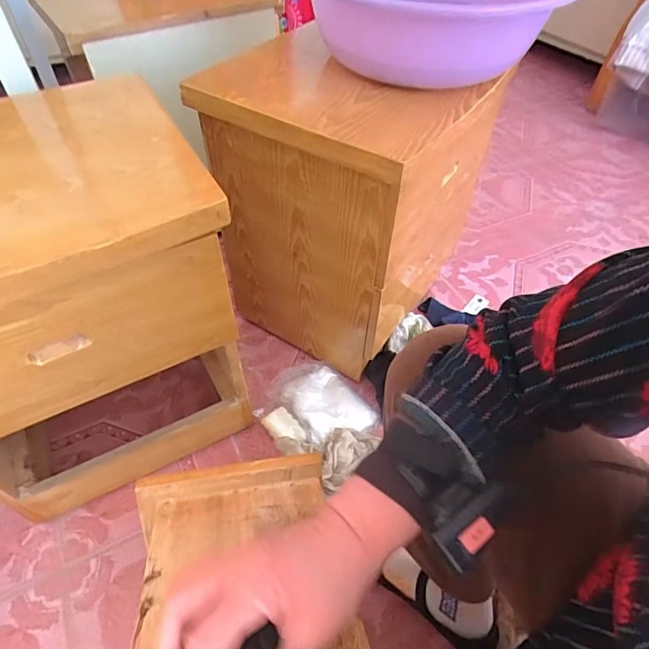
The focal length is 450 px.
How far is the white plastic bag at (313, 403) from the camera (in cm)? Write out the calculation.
Opposite edges: (261, 414), (378, 414)
True size ≈ 22.0 cm
Size in pixels = 378 − 261 = 117 px
Depth = focal length × true size ÷ size in pixels = 450 × 22.0 ÷ 117 = 84.6 cm
